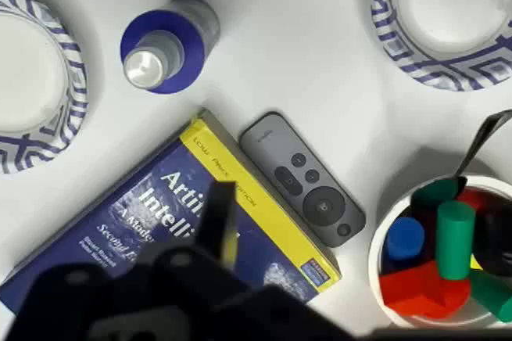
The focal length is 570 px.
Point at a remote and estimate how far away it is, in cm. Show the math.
Position in the image: (271, 142)
Edges: (254, 124), (351, 236)
Size in pixels = √((351 − 254)² + (236 − 124)²) = 148 px
Physical size ≈ 13.9 cm
Distance = focal length × physical size ÷ size in pixels = 570 × 13.9 ÷ 148 = 53.5 cm
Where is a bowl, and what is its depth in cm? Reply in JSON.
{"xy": [476, 314], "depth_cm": 51.6}
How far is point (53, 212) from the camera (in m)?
0.522
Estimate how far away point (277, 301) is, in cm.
9.4
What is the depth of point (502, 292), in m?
0.492
